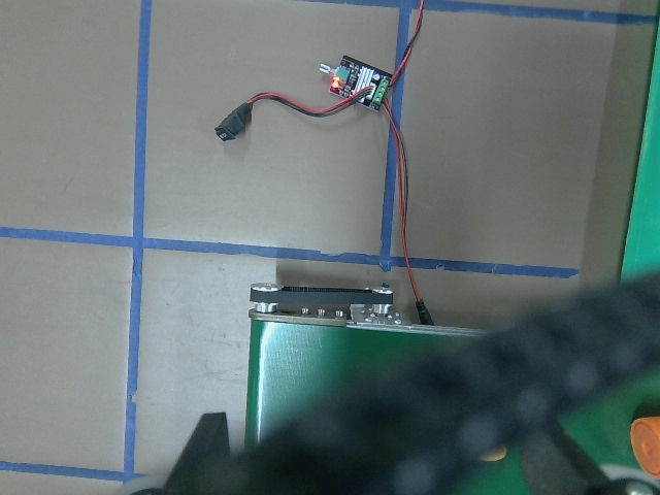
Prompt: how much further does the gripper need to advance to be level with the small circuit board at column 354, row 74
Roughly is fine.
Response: About 30 cm.

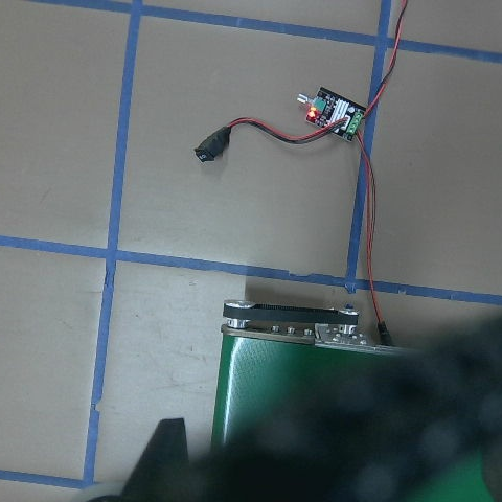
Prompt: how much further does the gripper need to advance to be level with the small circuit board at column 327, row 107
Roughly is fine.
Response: About 33 cm.

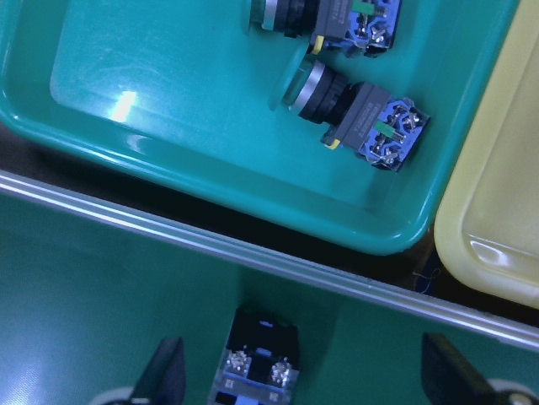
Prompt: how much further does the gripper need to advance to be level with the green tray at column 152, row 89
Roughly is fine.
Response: About 8 cm.

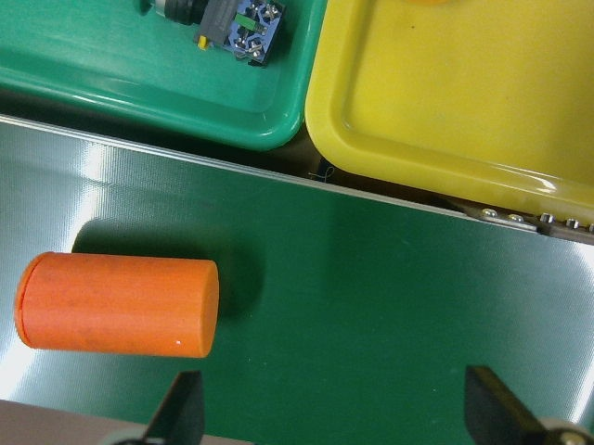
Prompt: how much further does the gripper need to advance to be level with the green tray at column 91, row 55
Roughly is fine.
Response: About 11 cm.

